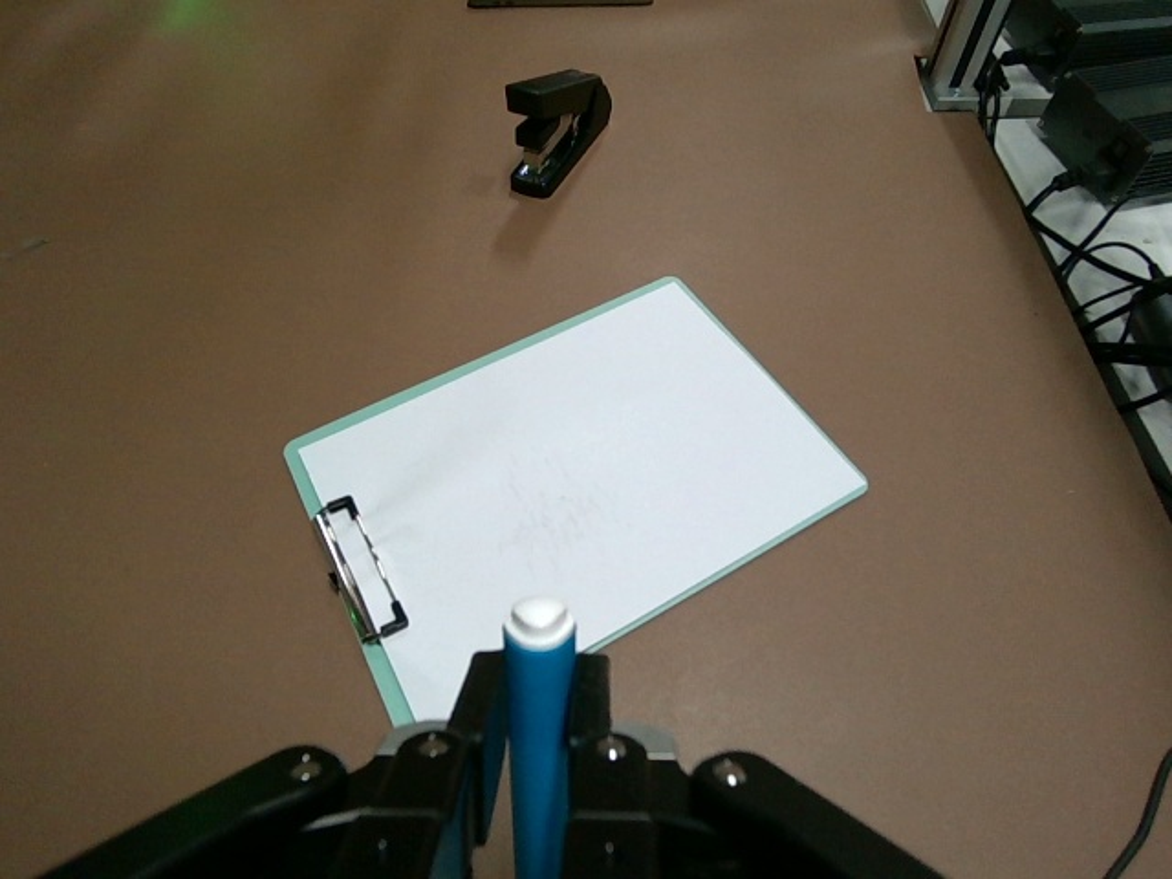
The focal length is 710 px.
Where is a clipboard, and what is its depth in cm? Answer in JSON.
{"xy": [605, 466], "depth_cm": 44.9}
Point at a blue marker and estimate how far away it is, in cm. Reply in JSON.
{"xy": [539, 627], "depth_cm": 14.1}
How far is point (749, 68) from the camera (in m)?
0.716
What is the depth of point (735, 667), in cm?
37.9
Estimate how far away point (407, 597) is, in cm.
40.0
